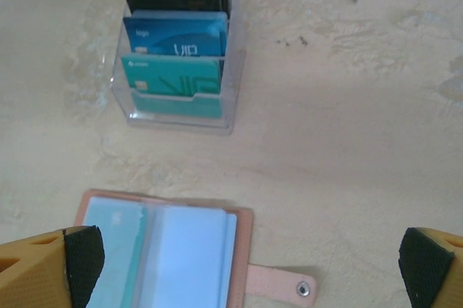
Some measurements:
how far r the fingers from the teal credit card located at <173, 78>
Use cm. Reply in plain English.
Approximately 20.4 cm.

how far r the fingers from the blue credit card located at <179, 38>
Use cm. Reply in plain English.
Approximately 21.6 cm.

